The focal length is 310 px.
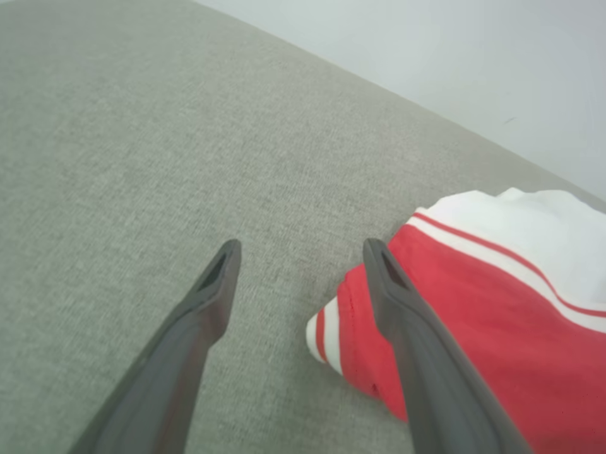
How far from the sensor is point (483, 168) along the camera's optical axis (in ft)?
0.956

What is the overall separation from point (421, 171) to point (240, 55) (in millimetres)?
195

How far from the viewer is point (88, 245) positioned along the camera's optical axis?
129mm

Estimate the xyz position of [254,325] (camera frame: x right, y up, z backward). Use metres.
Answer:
(-0.021, -0.043, -0.131)

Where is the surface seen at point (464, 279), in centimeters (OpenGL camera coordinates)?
(8.8, -2.8, -16.3)

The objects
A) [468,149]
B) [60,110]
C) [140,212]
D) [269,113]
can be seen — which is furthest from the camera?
[468,149]

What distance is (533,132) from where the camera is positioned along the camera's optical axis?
21.03 inches

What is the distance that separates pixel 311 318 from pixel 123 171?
4.82 inches

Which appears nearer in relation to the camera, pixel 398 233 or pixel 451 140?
pixel 398 233

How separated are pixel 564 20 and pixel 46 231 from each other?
651 mm

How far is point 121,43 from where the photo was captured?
238mm

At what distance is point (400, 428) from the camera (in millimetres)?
123

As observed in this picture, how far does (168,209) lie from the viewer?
15.1 cm

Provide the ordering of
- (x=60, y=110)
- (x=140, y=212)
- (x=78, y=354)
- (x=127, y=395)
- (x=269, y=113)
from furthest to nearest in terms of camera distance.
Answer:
(x=269, y=113) → (x=60, y=110) → (x=140, y=212) → (x=78, y=354) → (x=127, y=395)

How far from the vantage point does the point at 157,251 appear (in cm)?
13.7

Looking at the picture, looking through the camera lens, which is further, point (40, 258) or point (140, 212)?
point (140, 212)

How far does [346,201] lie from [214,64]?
169 millimetres

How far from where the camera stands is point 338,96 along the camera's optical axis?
289mm

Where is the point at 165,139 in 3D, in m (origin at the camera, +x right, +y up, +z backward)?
(-0.081, 0.052, -0.179)

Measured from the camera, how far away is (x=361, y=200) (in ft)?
0.645

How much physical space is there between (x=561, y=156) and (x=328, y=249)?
0.611 metres

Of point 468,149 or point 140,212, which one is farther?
point 468,149

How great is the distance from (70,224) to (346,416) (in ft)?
0.481
